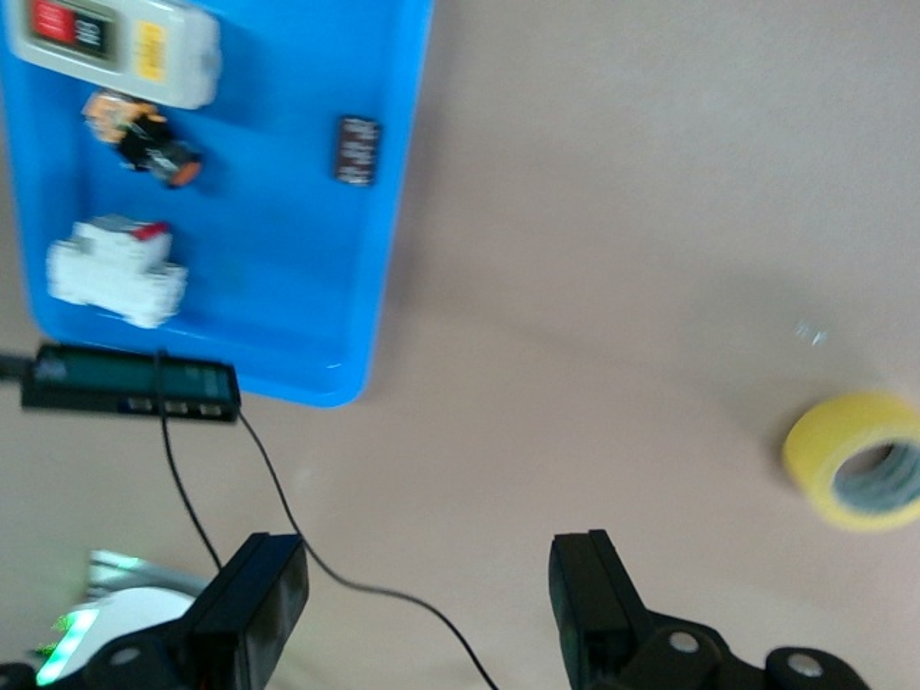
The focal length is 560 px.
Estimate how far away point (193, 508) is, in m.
0.55
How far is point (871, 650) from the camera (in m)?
0.60
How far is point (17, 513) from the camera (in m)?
0.57
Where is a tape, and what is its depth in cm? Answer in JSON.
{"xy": [877, 499], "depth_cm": 47.3}
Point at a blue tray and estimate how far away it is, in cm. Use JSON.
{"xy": [282, 245], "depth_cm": 42.8}
